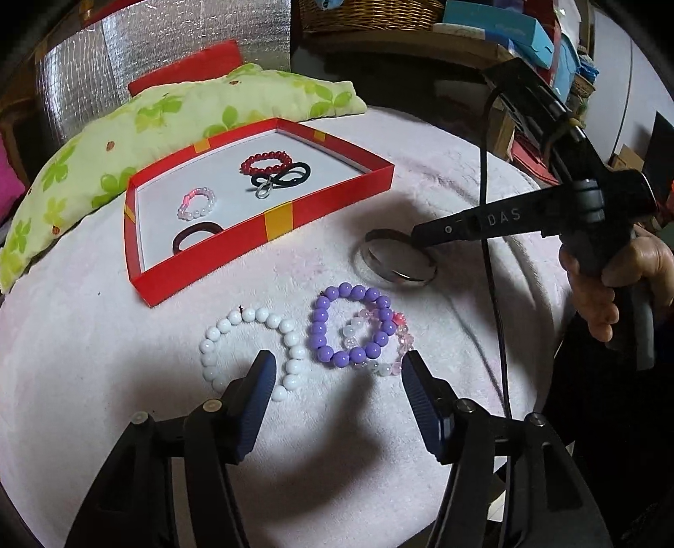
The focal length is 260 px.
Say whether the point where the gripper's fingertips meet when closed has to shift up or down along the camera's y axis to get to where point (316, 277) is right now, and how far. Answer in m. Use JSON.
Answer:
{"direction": "up", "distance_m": 0.043}

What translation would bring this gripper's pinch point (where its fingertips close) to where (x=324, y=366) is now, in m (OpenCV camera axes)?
(-0.007, 0.011, 0.017)

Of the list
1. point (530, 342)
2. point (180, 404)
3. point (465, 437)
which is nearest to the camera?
point (465, 437)

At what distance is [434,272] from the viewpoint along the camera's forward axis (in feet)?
0.636

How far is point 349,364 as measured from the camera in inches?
5.84

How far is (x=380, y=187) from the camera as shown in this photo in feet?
0.833

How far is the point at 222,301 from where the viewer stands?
0.567ft

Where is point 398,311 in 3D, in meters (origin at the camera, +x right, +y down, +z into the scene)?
(0.042, 0.015, 0.171)

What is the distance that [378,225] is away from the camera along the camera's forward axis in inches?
8.87

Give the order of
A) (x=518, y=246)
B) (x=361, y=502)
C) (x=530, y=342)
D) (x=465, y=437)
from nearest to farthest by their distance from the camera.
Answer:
(x=465, y=437) < (x=361, y=502) < (x=530, y=342) < (x=518, y=246)

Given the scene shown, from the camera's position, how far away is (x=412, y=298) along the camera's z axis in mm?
178

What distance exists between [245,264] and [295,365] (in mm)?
92

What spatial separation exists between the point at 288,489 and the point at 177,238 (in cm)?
22.0

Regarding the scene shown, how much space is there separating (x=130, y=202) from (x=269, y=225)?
0.215 meters

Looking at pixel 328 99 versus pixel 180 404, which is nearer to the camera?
pixel 180 404

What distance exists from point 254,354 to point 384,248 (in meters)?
0.129

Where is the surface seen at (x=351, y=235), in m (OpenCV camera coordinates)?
(0.013, -0.045, 0.215)

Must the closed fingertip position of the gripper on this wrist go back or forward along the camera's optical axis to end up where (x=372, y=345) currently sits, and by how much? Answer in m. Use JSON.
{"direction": "forward", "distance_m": 0.019}

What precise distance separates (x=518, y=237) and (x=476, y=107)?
0.685 m

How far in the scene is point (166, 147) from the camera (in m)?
0.310

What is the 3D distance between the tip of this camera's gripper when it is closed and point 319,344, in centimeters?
2.3

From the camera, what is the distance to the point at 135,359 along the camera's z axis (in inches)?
5.51

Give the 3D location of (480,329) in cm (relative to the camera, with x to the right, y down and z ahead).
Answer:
(10.5, 2.9, 16.6)

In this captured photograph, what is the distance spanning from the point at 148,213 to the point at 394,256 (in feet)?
0.933

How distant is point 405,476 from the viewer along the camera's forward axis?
112 mm

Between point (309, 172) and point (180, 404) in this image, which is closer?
point (180, 404)
